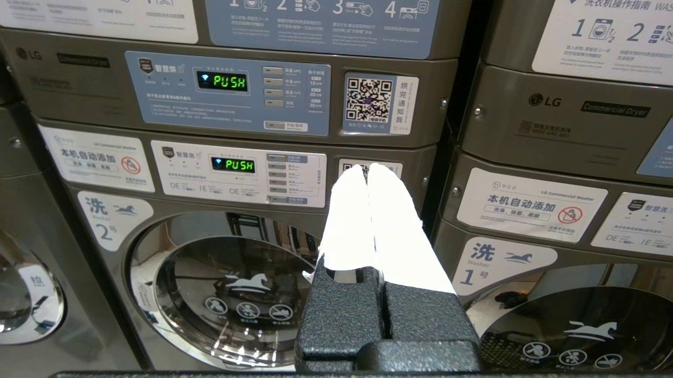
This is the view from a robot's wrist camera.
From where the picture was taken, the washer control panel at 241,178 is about 55.8 cm away.
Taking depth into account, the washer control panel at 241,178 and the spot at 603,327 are 74.2 cm apart.
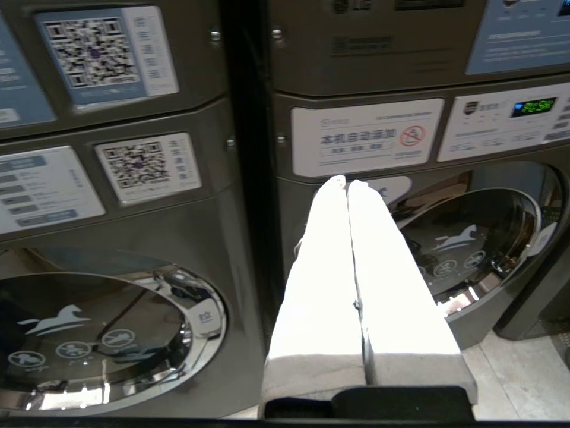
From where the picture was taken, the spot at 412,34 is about 40.9 cm away.
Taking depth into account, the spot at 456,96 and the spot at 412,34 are 11.4 cm apart.
